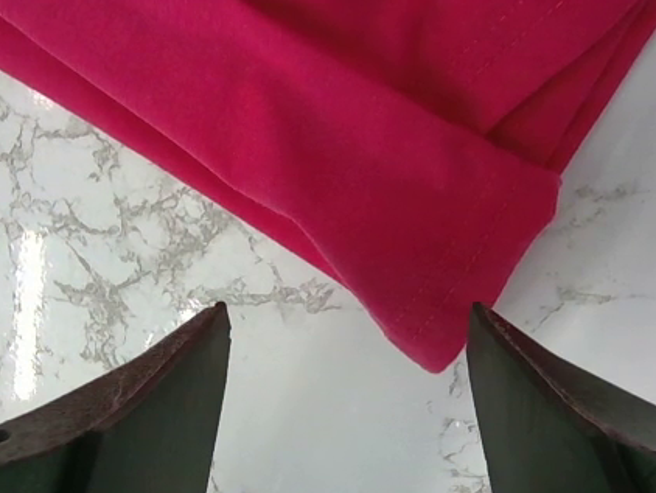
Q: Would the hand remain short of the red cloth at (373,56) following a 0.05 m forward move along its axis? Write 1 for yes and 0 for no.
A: 1
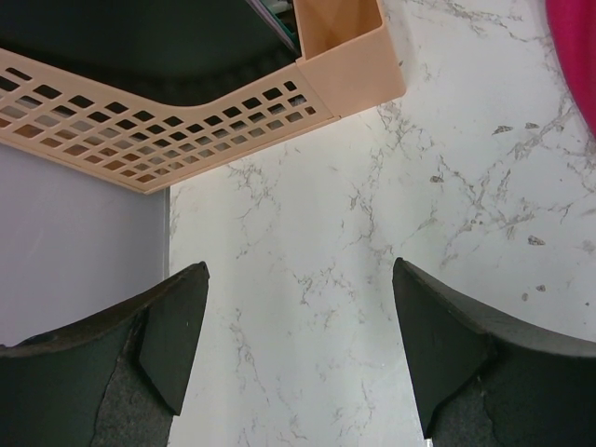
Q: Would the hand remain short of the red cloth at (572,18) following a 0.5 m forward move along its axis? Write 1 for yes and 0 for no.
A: 0
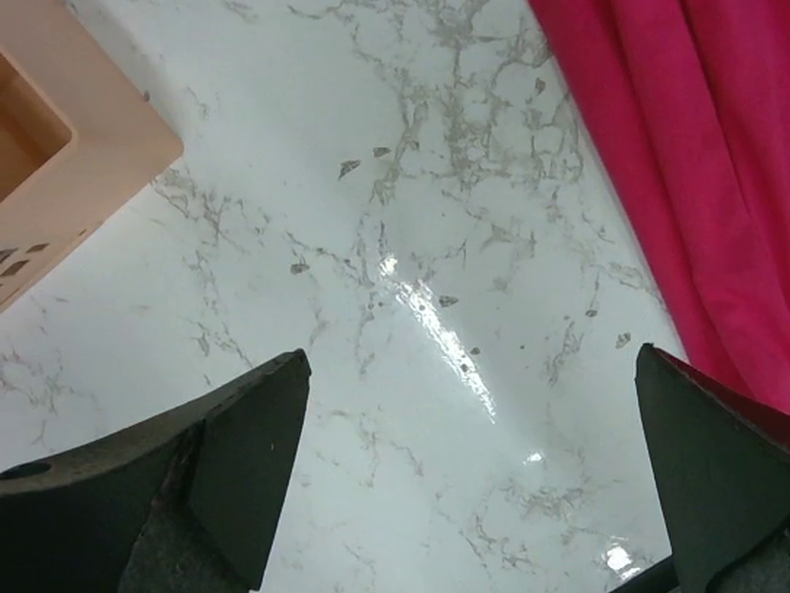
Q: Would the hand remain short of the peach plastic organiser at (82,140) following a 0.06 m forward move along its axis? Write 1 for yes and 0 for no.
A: 1
